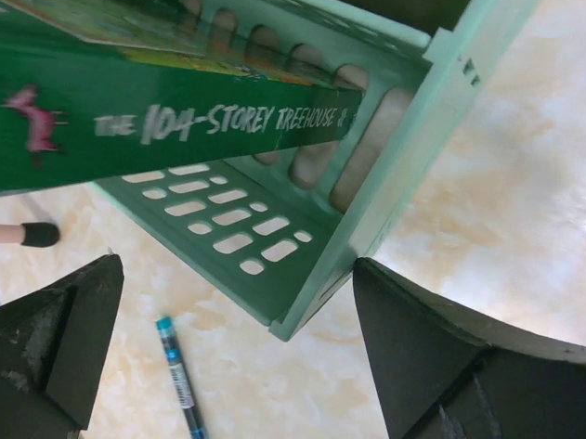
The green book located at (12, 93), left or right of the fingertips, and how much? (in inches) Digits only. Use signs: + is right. -1.2
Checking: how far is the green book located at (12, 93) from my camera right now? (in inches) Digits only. 2.2
